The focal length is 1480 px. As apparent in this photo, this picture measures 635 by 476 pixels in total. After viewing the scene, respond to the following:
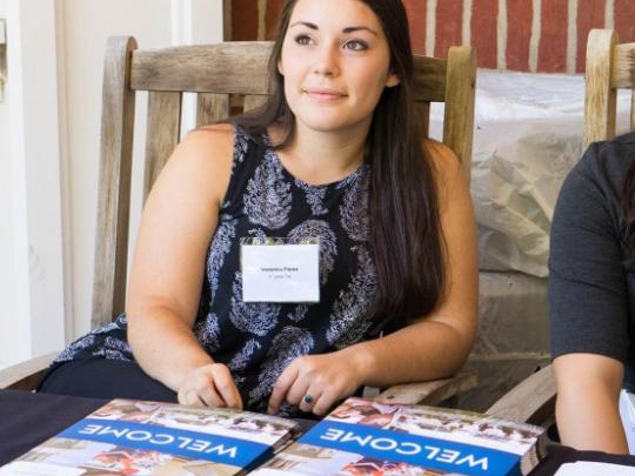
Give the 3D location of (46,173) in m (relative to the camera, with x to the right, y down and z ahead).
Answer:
(-0.55, -0.13, 3.06)

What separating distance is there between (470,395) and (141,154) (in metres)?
0.86

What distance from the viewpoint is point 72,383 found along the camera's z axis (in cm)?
220

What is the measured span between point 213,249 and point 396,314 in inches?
11.7

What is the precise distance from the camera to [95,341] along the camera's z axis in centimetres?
231

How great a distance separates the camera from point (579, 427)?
74.6 inches

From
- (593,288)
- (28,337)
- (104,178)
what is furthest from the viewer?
(28,337)

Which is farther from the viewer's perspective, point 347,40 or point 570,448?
point 347,40

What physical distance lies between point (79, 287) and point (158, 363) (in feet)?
3.50

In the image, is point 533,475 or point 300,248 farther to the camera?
point 300,248

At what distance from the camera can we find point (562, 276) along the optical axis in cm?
199

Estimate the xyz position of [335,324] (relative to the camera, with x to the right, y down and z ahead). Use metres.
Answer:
(0.03, 0.13, 2.23)

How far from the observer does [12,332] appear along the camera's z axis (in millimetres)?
3241

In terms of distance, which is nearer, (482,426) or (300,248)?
(482,426)

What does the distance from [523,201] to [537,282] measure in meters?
0.16

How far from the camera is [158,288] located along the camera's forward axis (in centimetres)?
224

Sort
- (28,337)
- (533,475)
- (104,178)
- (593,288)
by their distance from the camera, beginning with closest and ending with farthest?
(533,475), (593,288), (104,178), (28,337)

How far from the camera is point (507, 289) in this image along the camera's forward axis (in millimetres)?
2848

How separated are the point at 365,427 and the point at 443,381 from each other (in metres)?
0.56

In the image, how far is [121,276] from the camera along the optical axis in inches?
95.5

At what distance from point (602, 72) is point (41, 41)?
1.30 m

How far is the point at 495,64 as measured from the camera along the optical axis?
3377mm

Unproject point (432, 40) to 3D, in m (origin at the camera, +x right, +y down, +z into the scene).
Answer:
(0.26, -0.45, 3.38)
